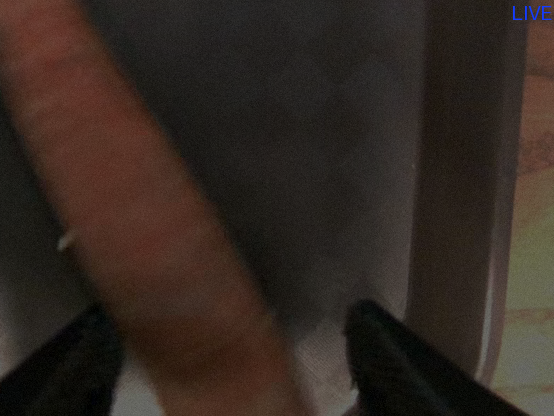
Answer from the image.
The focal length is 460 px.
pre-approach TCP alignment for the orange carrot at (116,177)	2 cm left, 4 cm up.
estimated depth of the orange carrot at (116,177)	8 cm.
